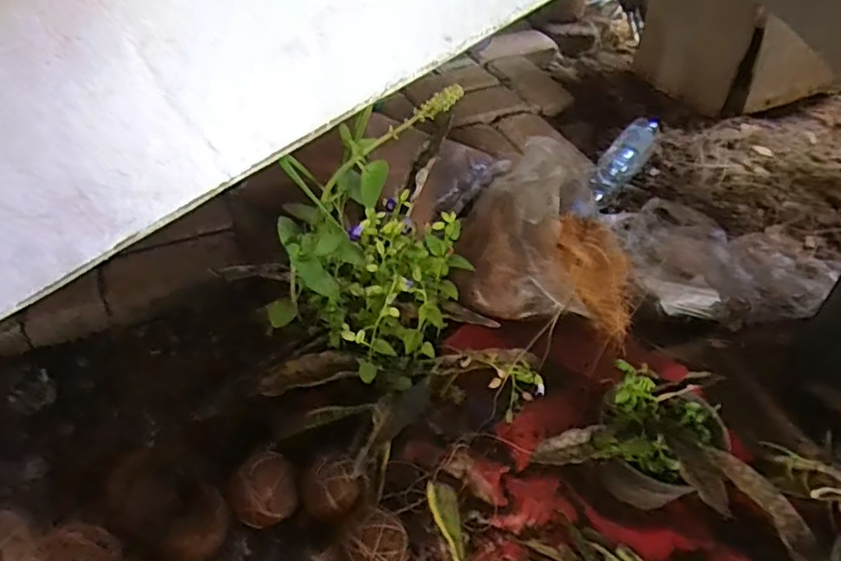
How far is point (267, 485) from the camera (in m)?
0.63
